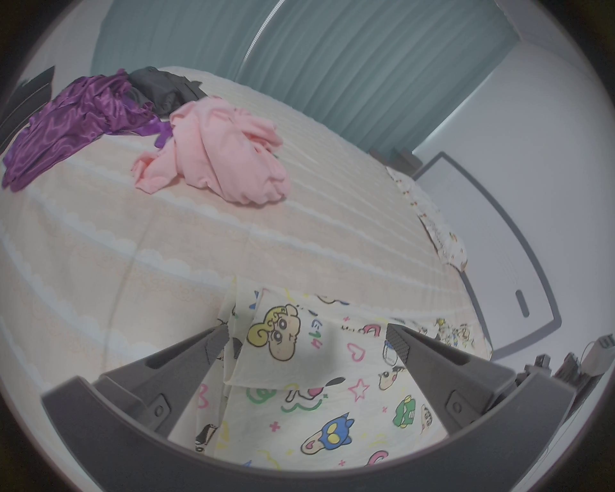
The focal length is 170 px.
<question>I want to know how far the spot at pixel (276, 97) is from the camera.
A: 9.1 in B: 4.4 in C: 38.6 in D: 18.7 in</question>
<answer>C</answer>
<question>Please estimate how far the spot at pixel (250, 204) lies from the spot at pixel (444, 154).
A: 138.7 in B: 64.6 in C: 14.0 in D: 30.1 in</question>
<answer>B</answer>
<question>Which of the spot at pixel (367, 263) and the spot at pixel (250, 204) is the camera farther from?
A: the spot at pixel (250, 204) B: the spot at pixel (367, 263)</question>
<answer>B</answer>
<question>How much farther from the viewer is the spot at pixel (444, 154) than the spot at pixel (284, 398)?
A: 36.6 in B: 11.9 in C: 64.3 in D: 20.9 in</question>
<answer>A</answer>
<question>What is the distance between the camera and the spot at pixel (233, 206)?
A: 14.3 in B: 7.9 in C: 4.3 in</question>
<answer>B</answer>
